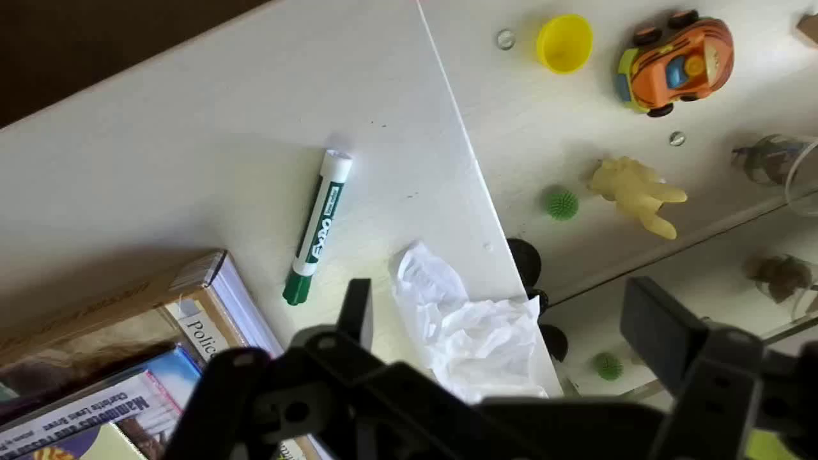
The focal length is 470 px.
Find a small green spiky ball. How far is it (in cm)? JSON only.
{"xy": [560, 200], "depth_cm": 58.5}
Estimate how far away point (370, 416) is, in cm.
9.2
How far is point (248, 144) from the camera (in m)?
0.344
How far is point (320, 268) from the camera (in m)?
0.388
